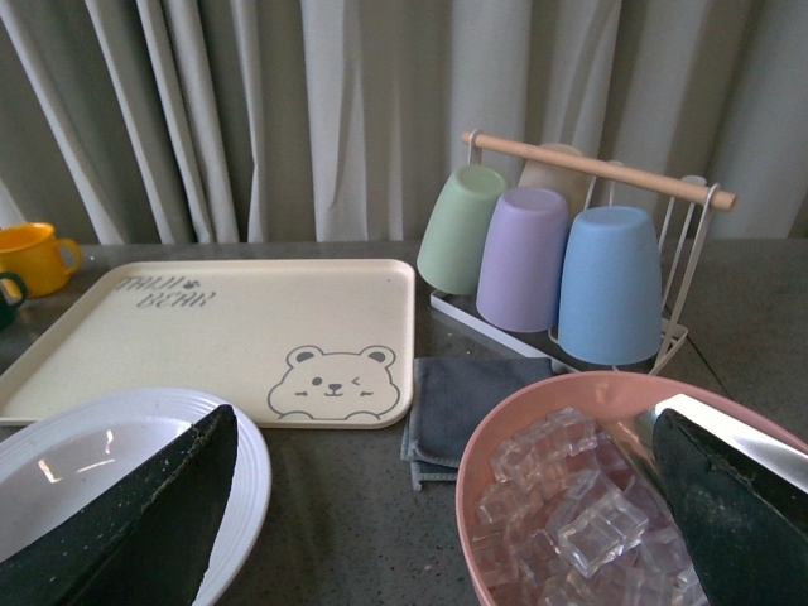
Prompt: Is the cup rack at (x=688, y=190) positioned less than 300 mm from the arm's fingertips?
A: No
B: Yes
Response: A

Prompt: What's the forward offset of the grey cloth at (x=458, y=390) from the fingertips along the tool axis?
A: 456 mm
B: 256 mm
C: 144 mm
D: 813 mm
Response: B

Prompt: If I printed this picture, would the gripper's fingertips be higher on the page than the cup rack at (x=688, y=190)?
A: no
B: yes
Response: A

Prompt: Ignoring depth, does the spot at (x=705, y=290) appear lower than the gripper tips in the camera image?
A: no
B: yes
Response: A

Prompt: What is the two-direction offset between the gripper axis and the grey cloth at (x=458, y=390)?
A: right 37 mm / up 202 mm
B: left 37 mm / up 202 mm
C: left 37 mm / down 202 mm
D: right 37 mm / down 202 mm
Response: D

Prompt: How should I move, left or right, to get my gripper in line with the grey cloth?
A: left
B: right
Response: B

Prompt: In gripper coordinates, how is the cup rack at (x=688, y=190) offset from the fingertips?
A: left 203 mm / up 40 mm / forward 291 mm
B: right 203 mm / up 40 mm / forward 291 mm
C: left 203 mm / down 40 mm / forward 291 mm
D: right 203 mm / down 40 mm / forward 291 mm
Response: D

